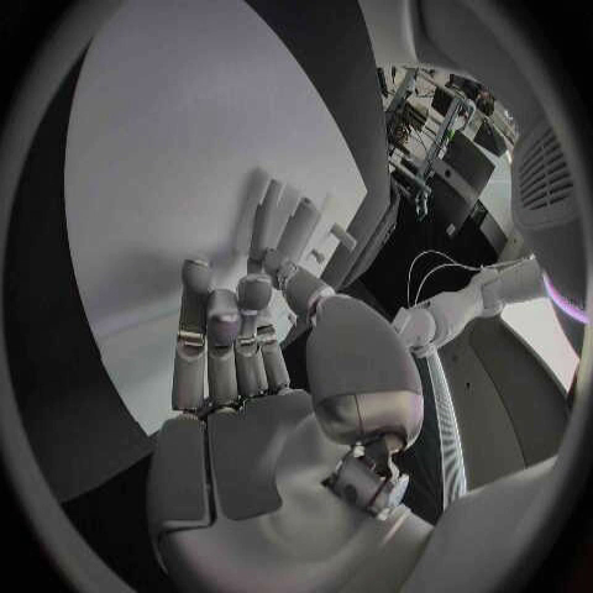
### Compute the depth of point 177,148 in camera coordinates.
Around 61 mm

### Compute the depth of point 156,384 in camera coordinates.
Around 148 mm

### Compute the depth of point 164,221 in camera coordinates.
Around 79 mm

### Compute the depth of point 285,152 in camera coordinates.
Around 116 mm

